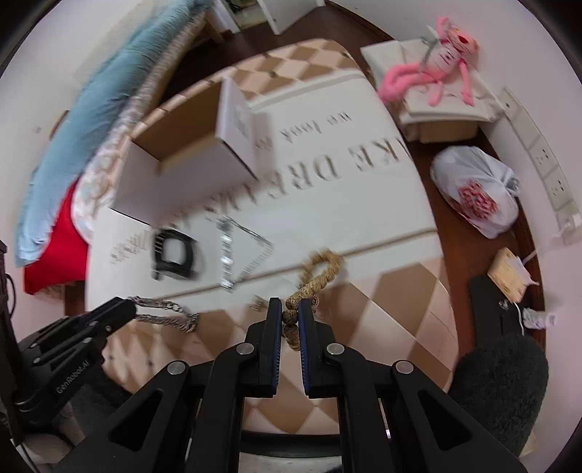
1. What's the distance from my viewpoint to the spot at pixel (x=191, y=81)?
Approx. 122.8 cm
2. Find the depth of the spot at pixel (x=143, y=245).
Approx. 26.9 cm
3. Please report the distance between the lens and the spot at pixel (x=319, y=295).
Approx. 18.2 cm
